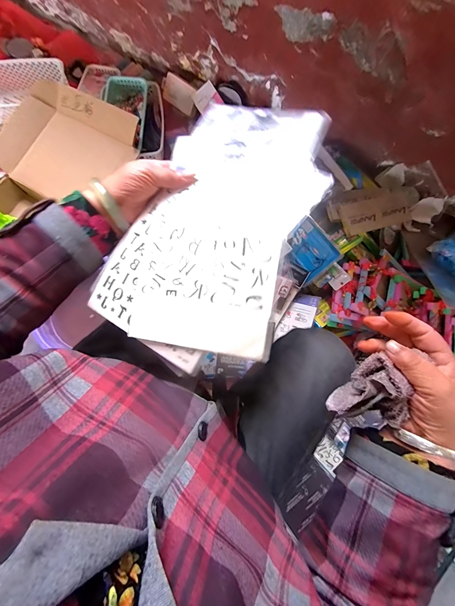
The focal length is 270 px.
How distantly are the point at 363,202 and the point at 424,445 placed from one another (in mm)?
700

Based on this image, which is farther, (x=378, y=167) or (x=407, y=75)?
(x=378, y=167)

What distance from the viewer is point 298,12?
2.064 feet

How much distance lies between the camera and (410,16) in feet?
1.779

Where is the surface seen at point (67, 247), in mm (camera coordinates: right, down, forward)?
(-179, -62, 300)

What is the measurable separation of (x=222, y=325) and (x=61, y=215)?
216 mm

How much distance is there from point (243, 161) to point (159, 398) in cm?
28.9

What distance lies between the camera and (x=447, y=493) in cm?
23.8

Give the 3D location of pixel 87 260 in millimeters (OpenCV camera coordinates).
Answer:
(-169, -51, 325)

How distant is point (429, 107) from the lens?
666 mm

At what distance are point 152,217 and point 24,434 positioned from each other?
9.96 inches

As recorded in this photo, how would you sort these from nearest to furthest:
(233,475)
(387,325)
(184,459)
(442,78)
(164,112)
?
(184,459) < (233,475) < (387,325) < (442,78) < (164,112)

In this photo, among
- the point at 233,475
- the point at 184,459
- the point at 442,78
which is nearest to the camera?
the point at 184,459

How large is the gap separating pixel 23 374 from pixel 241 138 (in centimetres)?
34.7

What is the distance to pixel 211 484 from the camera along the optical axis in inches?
9.08

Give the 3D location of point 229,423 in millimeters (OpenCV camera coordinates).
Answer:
(3, 169, 377)

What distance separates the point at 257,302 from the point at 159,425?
15.2 cm

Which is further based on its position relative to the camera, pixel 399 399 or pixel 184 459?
pixel 399 399

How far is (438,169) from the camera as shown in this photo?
75.9cm

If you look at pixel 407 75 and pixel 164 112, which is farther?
pixel 164 112

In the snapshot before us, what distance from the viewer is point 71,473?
167 mm

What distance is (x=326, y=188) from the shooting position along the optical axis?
11.51 inches

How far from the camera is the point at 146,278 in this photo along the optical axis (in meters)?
0.319
